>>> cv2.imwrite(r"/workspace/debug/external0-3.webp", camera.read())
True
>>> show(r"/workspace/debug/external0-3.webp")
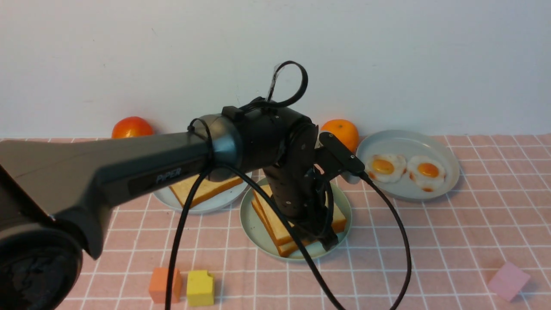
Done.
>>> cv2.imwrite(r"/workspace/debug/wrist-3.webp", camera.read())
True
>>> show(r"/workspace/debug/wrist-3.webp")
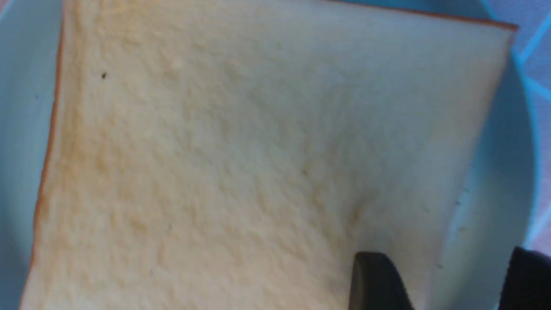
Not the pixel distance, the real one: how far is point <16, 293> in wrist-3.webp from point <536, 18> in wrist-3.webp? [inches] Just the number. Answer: 8.2
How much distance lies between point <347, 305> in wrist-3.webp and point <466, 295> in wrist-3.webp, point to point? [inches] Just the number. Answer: 2.1
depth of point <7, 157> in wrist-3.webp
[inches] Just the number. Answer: 6.8
